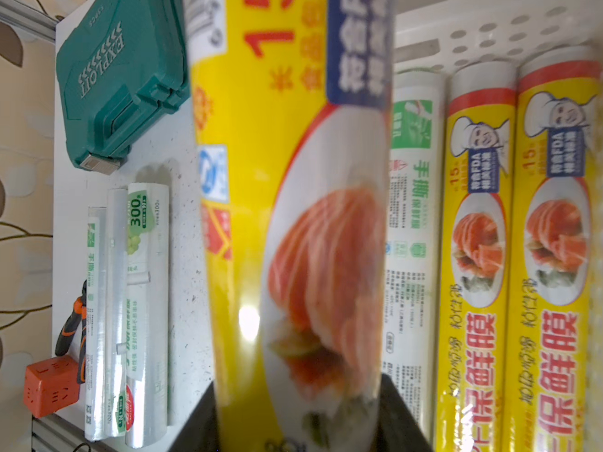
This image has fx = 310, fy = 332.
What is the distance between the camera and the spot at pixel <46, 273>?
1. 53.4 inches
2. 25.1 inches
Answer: 2
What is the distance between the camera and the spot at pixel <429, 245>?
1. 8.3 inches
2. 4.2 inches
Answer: 1
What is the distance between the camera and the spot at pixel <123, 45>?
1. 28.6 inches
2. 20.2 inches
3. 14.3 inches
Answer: 3
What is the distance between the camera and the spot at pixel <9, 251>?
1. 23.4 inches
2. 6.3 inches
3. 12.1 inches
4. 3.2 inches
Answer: 1
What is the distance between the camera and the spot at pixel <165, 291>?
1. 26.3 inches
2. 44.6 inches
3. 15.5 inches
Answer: 3
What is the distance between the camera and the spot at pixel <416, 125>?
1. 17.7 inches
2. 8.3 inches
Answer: 2
